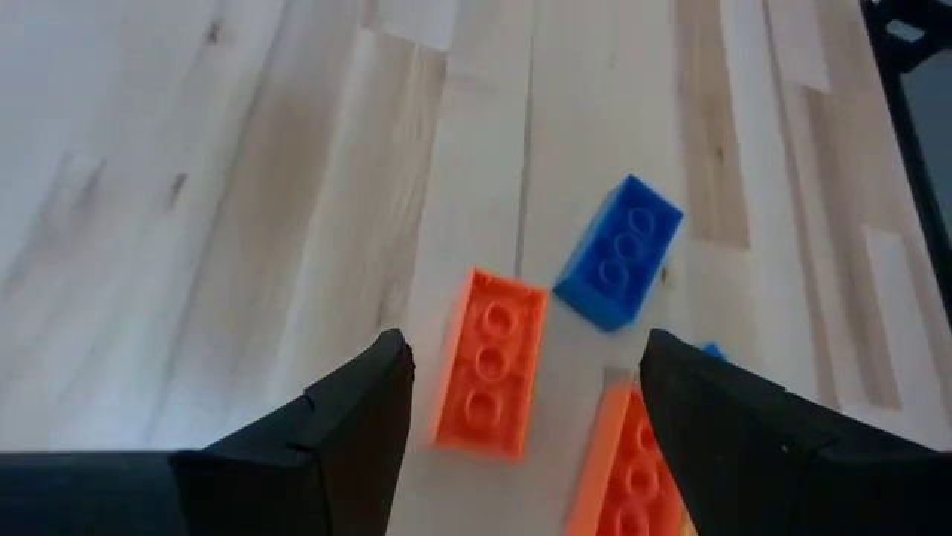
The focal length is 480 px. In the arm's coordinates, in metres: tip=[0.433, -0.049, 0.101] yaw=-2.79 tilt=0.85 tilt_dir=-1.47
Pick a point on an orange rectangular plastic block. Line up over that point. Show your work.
Orange rectangular plastic block: at (488, 359)
Going straight down, the gripper lands at: (459, 410)
Gap right in the image: about 0.011 m
Gap up in the image: about 0.018 m
Image right, in the arm's axes = (cos(yaw), sin(yaw)) = (cos(-2.79), sin(-2.79)) = (-0.939, -0.344)
Image up, in the arm's axes = (-sin(yaw), cos(yaw)) = (0.344, -0.939)
Move = gap right * image right + gap up * image up = 0.011 * (-0.939, -0.344) + 0.018 * (0.344, -0.939) = (-0.004, -0.021) m
New position = tip + move = (0.433, -0.049) + (-0.004, -0.021) = (0.429, -0.070) m
Length of the move = sqrt((-0.004)^2 + (-0.021)^2) = 0.021 m
Lined up before moving (within 0.02 m)? 0.021 >= 0.02, so no
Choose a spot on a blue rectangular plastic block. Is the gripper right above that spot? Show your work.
Blue rectangular plastic block: at (621, 249)
Going straight down, the gripper lands at: (459, 410)
Gap right in the image: about 0.071 m
Gap up in the image: about 0.073 m
Image right, in the arm's axes = (cos(yaw), sin(yaw)) = (cos(-2.79), sin(-2.79)) = (-0.939, -0.344)
Image up, in the arm's axes = (-sin(yaw), cos(yaw)) = (0.344, -0.939)
Move = gap right * image right + gap up * image up = 0.071 * (-0.939, -0.344) + 0.073 * (0.344, -0.939) = (-0.042, -0.093) m
New position = tip + move = (0.433, -0.049) + (-0.042, -0.093) = (0.391, -0.142) m
Length of the move = sqrt((-0.042)^2 + (-0.093)^2) = 0.102 m
Lined up (within 0.02 m)? 0.102 >= 0.02, so no
